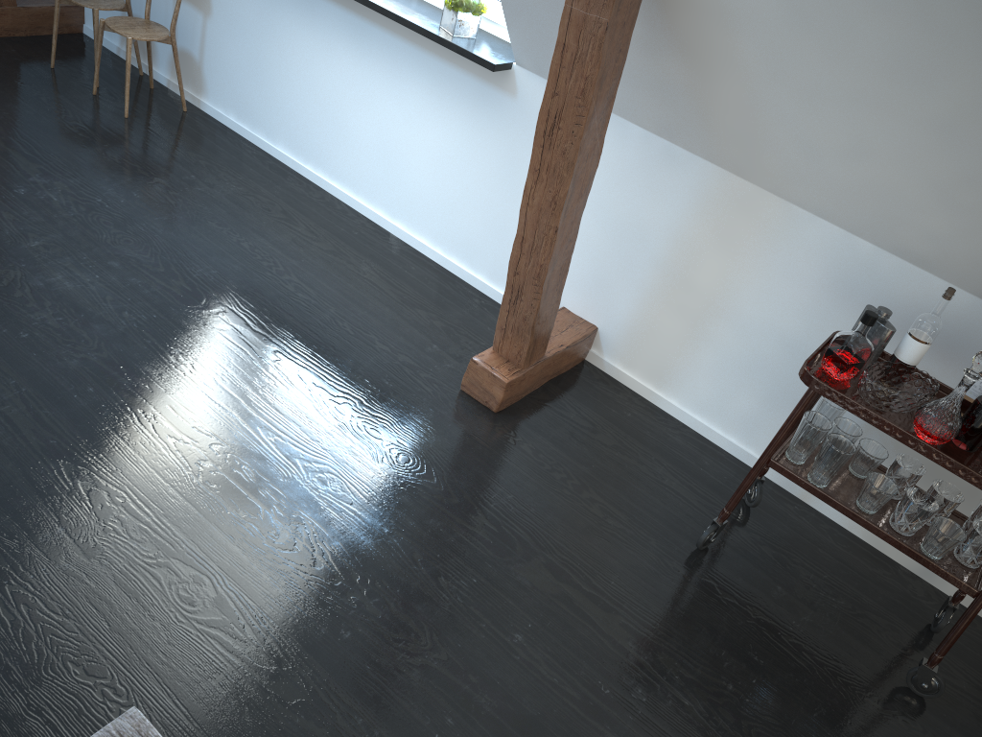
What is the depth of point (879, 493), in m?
2.43
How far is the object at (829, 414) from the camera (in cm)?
267.9
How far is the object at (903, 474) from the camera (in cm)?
255.9
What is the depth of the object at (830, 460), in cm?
249.6
